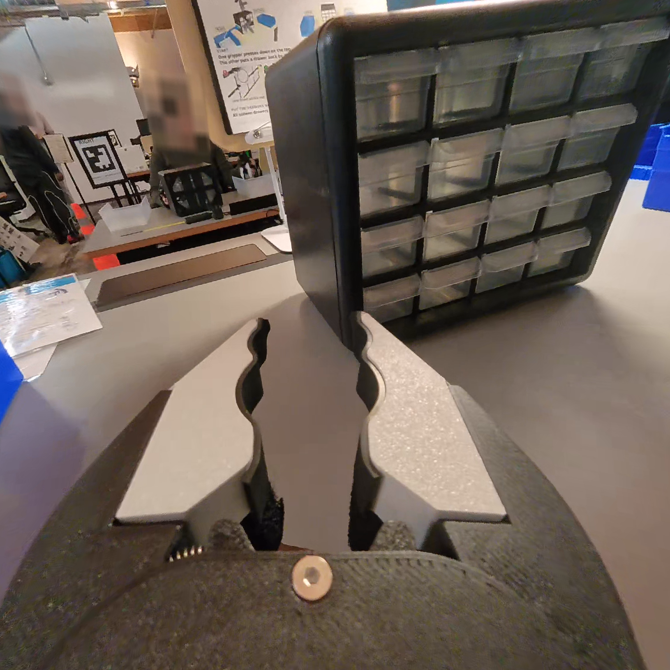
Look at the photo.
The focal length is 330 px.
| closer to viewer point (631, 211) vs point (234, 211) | Point (631, 211) |
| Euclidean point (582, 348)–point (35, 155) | 576.3 cm |
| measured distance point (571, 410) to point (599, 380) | 4.2 cm |
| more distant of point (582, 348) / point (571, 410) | Point (582, 348) |
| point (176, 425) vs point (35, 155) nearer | Point (176, 425) |
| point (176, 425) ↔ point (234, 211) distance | 178.1 cm |
